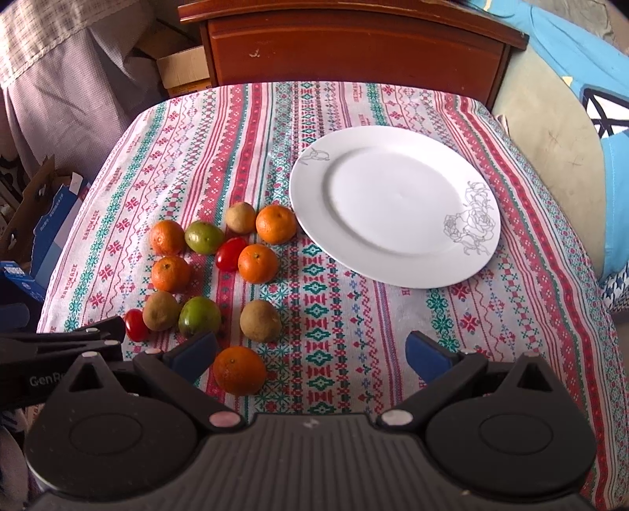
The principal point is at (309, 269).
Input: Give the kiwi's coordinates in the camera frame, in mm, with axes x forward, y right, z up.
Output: (184, -32, -36)
